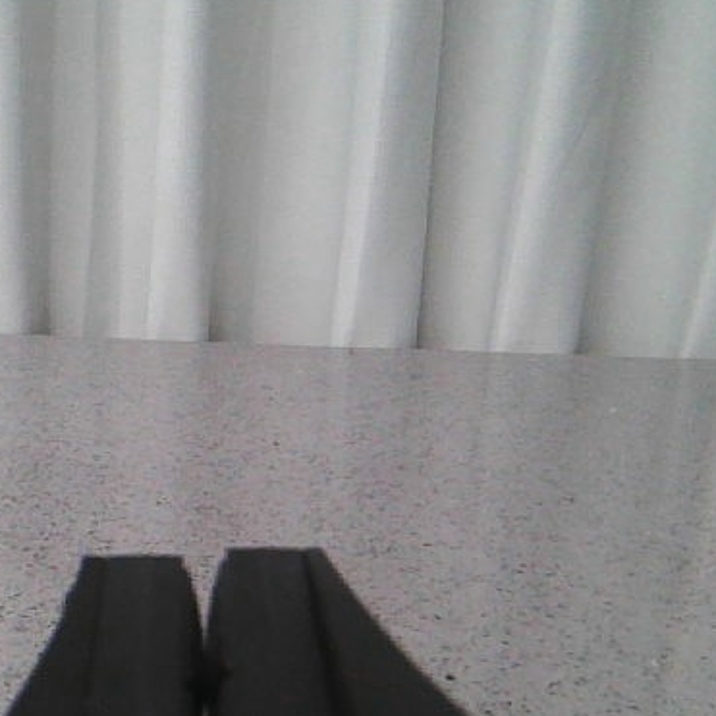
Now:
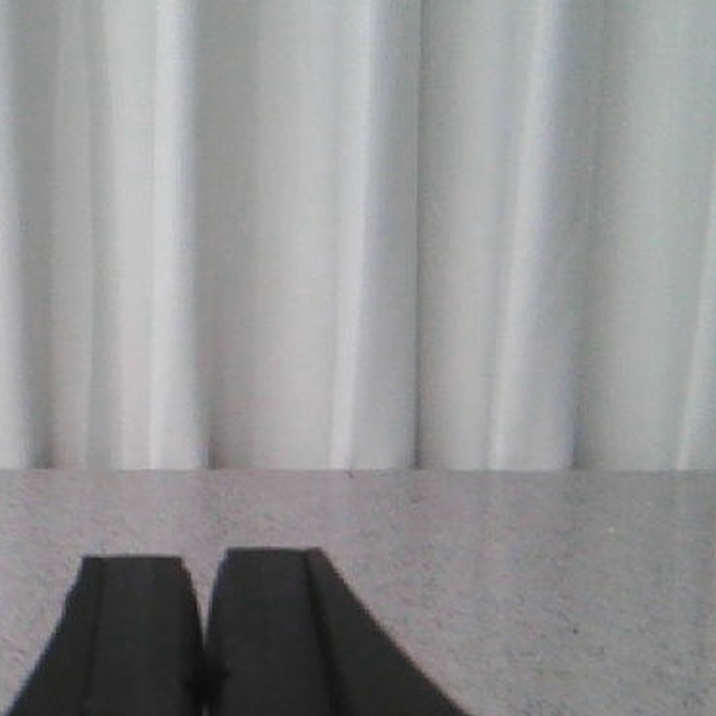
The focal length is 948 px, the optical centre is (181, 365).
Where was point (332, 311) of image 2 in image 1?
[341, 182]
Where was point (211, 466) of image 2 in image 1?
[210, 338]
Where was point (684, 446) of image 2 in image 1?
[691, 330]
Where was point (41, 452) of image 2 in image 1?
[38, 316]
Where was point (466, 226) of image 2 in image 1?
[486, 96]
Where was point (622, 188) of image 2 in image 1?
[652, 60]
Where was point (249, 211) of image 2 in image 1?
[260, 71]
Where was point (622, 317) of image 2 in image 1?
[640, 198]
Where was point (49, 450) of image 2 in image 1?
[45, 317]
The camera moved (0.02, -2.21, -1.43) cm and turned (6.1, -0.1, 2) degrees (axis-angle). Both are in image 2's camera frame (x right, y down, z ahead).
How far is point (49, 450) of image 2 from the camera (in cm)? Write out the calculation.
Same point in image 1: (45, 317)
Lens distortion: small
Corrected for the turn = (45, 317) rotated by (-6.1, 0.1, -2) degrees = (47, 423)
Shift in y = 423 - 450 = -27 px
Pixels from centre = 423 - 365 = 58 px
Depth = (focal length · move down - pixels from centre · move ahead) / shift = (948 · (-2.21) - 58 · (-1.43)) / (-27) = (-2095.08 - (-82.94)) / (-27) = -2012.14 / (-27) = 74.5 cm
